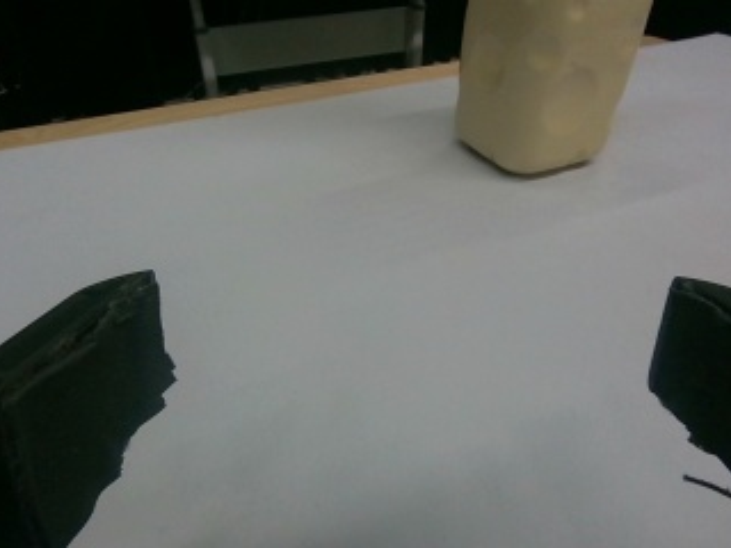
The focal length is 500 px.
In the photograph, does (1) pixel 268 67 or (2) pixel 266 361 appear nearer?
(2) pixel 266 361

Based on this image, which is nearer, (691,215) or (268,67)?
(691,215)

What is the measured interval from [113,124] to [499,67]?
33.9 cm

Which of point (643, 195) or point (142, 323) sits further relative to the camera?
point (643, 195)

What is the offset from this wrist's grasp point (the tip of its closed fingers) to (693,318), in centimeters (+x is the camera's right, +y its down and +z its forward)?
(4.4, 0.0, -3.4)

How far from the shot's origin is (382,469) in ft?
0.542

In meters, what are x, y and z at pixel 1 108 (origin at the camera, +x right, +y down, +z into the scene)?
(-0.959, -0.437, 1.287)

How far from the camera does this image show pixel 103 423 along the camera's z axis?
70 millimetres

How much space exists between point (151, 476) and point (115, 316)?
0.113 m

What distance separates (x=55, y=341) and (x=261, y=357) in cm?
14.1

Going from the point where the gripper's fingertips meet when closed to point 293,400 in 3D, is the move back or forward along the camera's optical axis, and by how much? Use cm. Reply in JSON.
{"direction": "forward", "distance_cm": 7.3}

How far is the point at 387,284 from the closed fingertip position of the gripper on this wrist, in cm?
12.5

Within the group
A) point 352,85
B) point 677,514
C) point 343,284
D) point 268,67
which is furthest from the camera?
point 268,67

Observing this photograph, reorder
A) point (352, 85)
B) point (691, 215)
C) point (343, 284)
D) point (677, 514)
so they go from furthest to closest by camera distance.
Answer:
point (352, 85) → point (691, 215) → point (343, 284) → point (677, 514)

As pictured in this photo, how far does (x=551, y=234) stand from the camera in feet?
0.889

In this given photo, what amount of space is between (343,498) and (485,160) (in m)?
0.250

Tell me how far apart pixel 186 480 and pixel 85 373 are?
0.112 m

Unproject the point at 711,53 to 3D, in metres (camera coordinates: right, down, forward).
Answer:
(0.369, -0.235, 0.527)

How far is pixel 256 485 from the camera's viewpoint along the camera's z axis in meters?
0.161

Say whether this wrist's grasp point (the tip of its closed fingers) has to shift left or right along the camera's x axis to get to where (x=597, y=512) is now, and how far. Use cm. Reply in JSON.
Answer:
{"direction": "right", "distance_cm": 6.4}

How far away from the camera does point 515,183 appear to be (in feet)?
1.030

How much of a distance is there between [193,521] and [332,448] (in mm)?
49

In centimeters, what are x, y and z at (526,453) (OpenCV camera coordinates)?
(5.5, 6.1, 17.0)

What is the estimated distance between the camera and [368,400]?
187 millimetres

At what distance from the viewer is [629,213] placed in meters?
0.287

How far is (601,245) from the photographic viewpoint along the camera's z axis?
0.861ft

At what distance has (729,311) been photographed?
75 mm
